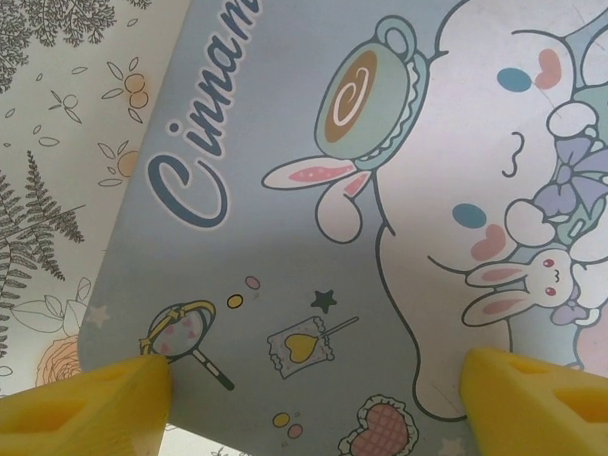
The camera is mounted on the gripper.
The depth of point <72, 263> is 177 mm.
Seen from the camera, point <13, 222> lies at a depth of 180 mm.
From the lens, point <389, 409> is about 98 mm away.
